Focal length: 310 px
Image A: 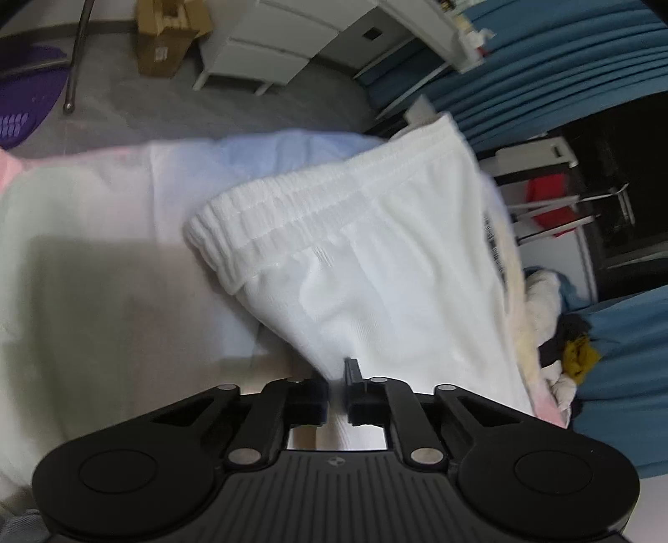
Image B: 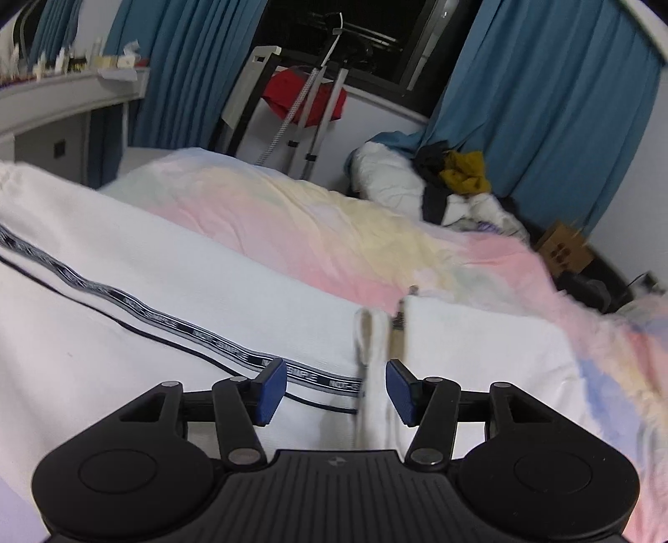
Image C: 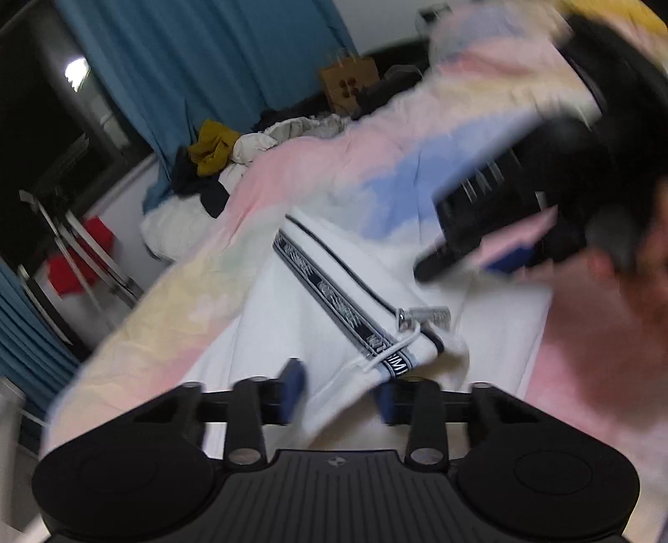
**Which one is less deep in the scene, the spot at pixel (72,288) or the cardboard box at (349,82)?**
the spot at pixel (72,288)

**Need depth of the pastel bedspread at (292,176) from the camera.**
496 mm

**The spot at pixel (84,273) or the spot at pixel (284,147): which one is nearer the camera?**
the spot at pixel (284,147)

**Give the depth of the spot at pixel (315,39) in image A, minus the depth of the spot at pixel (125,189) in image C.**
-385 mm

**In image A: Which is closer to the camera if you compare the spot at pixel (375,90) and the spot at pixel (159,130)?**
the spot at pixel (159,130)

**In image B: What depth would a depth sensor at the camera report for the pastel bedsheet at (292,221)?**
441 mm

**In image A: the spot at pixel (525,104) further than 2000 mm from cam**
no

